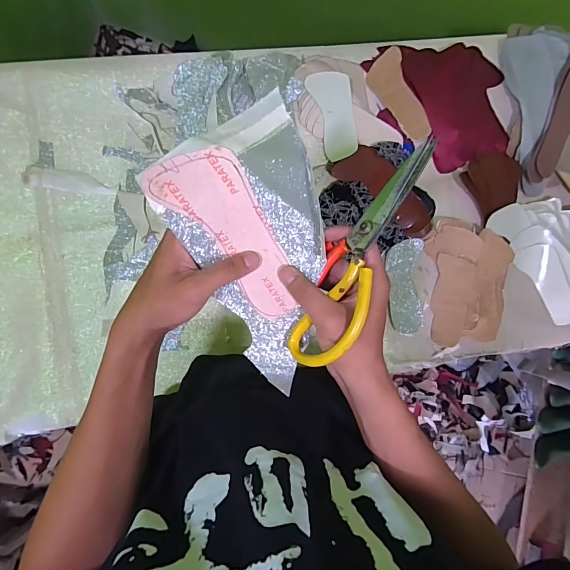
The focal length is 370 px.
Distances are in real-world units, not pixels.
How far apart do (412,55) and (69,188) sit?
0.648m

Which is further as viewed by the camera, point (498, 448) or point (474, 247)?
point (498, 448)

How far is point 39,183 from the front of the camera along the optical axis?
0.615 meters

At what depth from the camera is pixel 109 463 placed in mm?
316

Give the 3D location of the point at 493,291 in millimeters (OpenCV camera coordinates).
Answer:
(376, 11, 670)

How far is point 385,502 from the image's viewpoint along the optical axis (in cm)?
28.8

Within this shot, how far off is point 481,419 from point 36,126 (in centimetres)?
167.2

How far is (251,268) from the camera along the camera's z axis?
32.2 centimetres

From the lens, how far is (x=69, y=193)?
62.3 centimetres

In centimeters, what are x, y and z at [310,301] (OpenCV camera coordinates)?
(2.1, 1.4, 31.2)

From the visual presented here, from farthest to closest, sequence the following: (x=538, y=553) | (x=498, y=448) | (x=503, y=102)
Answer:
(x=498, y=448), (x=538, y=553), (x=503, y=102)

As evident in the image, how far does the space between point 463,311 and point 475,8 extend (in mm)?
859

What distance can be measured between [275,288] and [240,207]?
79mm

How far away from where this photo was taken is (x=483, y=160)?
696 millimetres

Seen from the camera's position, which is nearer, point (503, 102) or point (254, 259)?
point (254, 259)

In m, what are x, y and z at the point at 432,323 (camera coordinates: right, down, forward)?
(0.276, 0.071, 0.694)

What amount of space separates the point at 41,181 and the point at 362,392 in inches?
24.18

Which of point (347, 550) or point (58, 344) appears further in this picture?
point (58, 344)

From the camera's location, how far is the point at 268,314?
340 millimetres

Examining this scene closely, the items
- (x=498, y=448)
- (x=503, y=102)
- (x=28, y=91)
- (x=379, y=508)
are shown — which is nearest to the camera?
(x=379, y=508)

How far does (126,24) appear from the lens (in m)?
1.345

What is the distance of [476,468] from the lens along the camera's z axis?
1.486m

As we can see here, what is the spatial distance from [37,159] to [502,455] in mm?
1803
